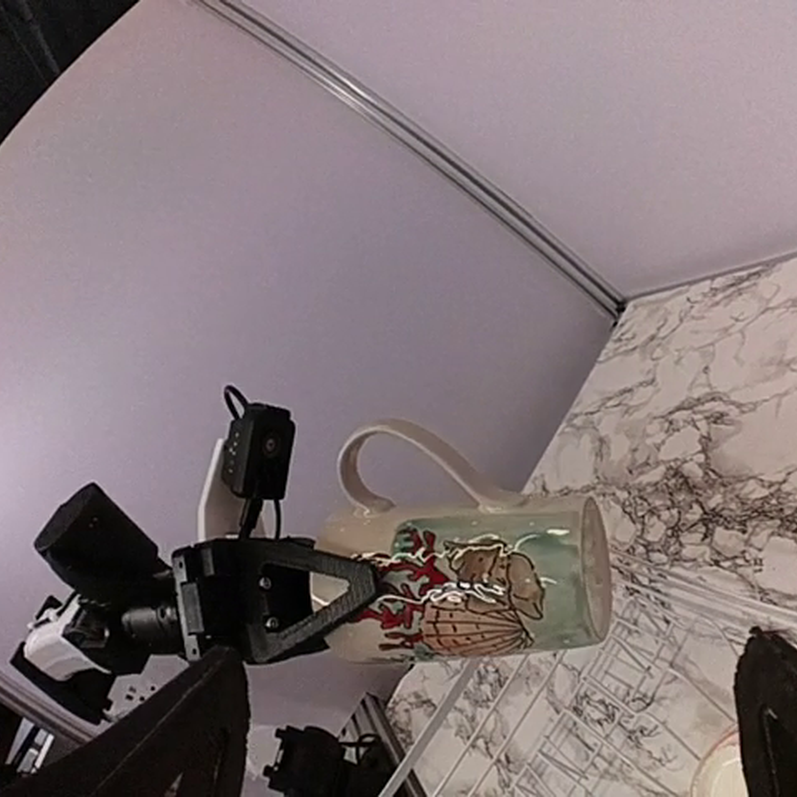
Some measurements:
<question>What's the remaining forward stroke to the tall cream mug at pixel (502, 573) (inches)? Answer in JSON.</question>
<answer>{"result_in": 4.7}</answer>
